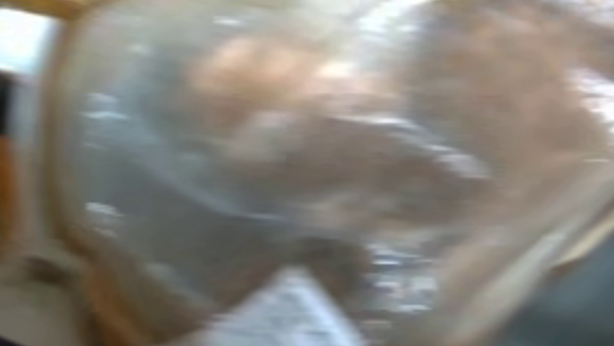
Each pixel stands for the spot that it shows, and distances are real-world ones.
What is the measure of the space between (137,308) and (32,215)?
2.4 centimetres

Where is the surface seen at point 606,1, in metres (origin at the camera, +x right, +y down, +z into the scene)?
(0.054, -0.031, 0.130)

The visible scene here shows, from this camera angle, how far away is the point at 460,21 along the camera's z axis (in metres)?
0.13

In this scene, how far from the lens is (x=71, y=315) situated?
140 millimetres

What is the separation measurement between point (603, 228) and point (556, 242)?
2.2 cm

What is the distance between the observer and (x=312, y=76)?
0.419 ft

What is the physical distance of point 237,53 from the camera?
0.417 ft

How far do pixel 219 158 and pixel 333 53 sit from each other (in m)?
0.03

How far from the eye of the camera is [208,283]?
13.4 centimetres

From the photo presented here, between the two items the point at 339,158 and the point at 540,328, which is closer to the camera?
the point at 339,158

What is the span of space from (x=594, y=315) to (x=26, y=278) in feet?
0.42

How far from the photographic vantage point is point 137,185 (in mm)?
130

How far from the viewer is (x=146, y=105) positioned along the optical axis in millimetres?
127

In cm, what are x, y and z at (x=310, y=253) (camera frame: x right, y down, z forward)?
(0.1, 1.5, 13.3)

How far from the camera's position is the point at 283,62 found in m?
0.13

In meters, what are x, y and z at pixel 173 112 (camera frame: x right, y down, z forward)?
(-0.022, -0.010, 0.127)

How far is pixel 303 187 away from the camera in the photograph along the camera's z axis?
0.13 meters

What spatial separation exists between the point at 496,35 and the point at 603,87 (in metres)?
0.02

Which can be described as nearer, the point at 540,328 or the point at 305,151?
the point at 305,151

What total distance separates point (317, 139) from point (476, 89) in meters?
0.03
